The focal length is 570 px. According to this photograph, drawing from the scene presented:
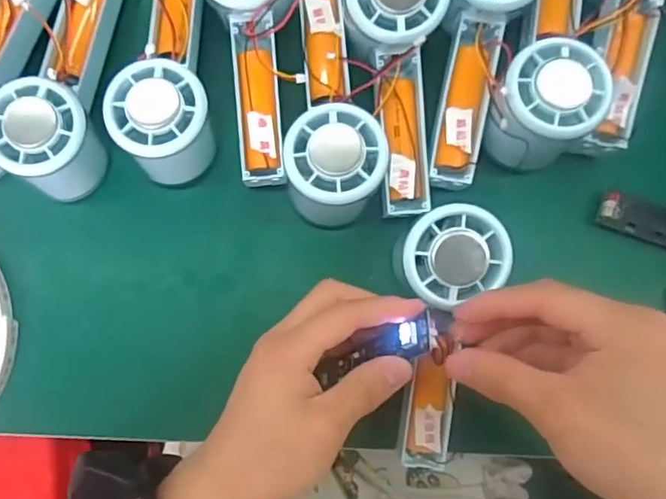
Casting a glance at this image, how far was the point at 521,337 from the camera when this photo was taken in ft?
1.013

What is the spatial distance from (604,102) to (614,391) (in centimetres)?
16.3

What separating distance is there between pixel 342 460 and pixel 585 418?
9.52 inches

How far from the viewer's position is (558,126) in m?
0.329

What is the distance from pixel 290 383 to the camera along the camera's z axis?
0.899 feet

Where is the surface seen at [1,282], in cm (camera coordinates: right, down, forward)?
(-21.8, 2.3, 35.1)

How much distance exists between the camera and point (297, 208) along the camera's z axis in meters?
0.375

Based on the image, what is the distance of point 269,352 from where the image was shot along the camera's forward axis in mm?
283

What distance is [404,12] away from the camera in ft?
1.102

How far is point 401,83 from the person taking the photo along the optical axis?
0.356 m

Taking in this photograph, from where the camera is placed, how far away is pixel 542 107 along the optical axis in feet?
1.085

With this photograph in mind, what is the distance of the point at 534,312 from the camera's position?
27.6 centimetres

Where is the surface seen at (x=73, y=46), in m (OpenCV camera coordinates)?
(-0.161, -0.122, 0.347)

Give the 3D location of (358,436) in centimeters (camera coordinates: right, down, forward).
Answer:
(1.9, 15.7, 45.9)
